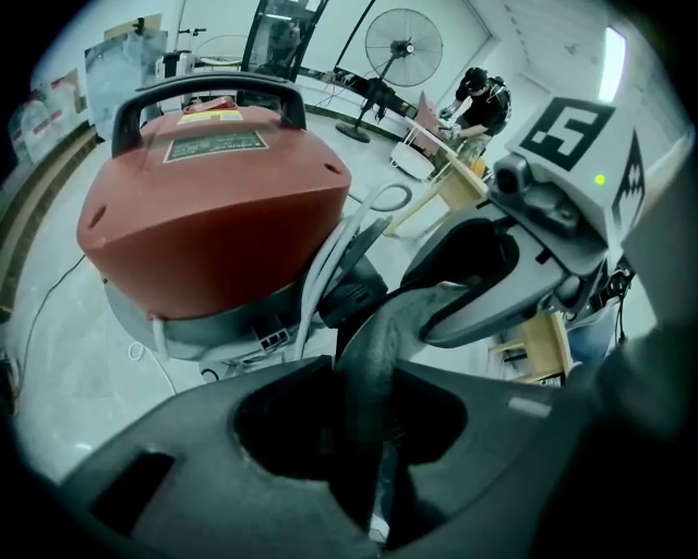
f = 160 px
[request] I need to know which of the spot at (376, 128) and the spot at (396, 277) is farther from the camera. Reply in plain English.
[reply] When the spot at (376, 128) and the spot at (396, 277) are compared by camera distance, the farther is the spot at (376, 128).
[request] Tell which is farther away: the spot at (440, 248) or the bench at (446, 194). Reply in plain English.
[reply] Measured from the camera, the farther of the spot at (440, 248) and the bench at (446, 194) is the bench at (446, 194).
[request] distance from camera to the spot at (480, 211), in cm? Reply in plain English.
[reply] The z-distance from the camera to the spot at (480, 211) is 11.1 cm.
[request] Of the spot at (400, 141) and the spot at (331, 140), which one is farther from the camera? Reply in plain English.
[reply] Of the spot at (331, 140) and the spot at (400, 141), the more distant from the viewpoint is the spot at (400, 141).
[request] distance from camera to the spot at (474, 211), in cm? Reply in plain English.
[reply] In this image, the depth of the spot at (474, 211) is roughly 11.5 cm.
